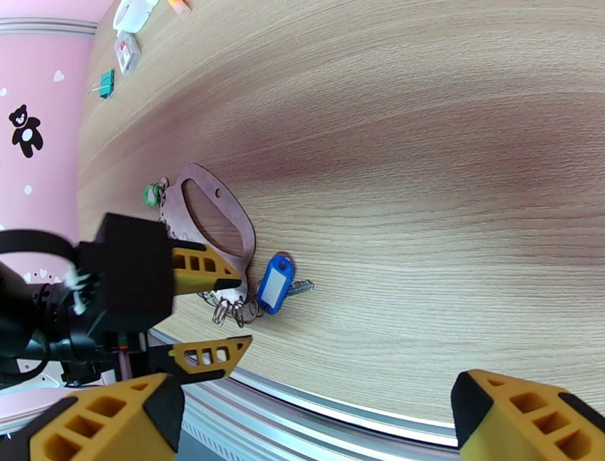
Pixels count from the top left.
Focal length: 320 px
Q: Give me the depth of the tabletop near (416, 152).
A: 15.9 cm
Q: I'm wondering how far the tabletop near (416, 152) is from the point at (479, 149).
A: 3.5 cm
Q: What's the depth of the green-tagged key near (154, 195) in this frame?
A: 32.3 cm
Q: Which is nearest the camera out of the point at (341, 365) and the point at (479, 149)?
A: The point at (479, 149)
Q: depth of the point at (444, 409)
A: 15.7 cm
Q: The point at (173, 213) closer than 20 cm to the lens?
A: No
